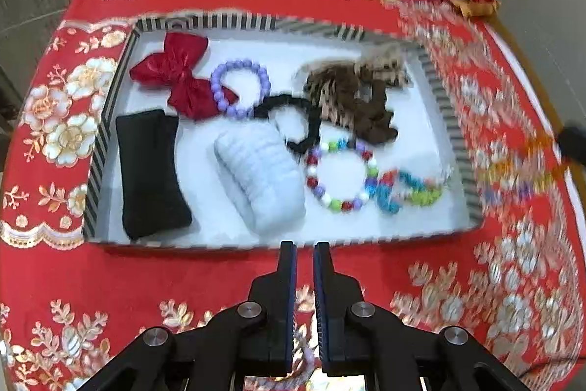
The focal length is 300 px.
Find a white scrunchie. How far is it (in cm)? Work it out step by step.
Position in the image: (261, 177)
Edge pixels: (234, 125), (285, 225)
Span in the image = √((285 - 234)² + (225 - 125)²) = 112 px
Physical span ≈ 8.1 cm
Distance = focal length × physical span / span in the image = 300 × 8.1 / 112 = 21.7 cm
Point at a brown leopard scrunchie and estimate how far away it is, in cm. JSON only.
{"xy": [350, 90], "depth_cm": 27.5}
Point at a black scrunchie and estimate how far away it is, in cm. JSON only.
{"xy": [274, 102], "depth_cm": 26.4}
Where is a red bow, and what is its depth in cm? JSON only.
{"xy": [171, 68], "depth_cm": 24.6}
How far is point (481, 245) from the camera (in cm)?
27.3
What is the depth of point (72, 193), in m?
0.205
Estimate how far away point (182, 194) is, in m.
0.215
